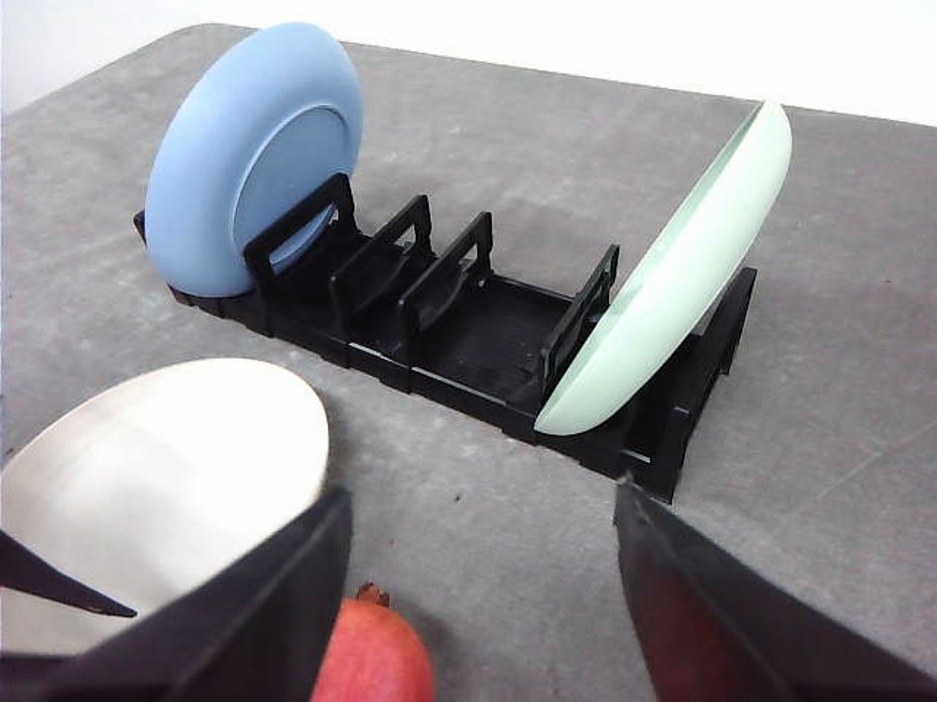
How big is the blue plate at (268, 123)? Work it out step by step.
Physical size ~ 17.9 cm
Edge pixels: (155, 263), (342, 49)
Apparent size = sqrt((342 - 155)**2 + (263 - 49)**2) = 284 px
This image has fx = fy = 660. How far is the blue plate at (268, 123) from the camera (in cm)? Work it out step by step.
Depth = focal length * physical size / apparent size = 660 * 17.9 / 284 = 41.6 cm
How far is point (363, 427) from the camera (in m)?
0.420
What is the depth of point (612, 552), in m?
0.348
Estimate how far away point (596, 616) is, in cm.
32.6
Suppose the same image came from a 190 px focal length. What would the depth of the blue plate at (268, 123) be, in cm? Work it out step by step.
Depth = focal length * physical size / apparent size = 190 * 17.9 / 284 = 12.0 cm
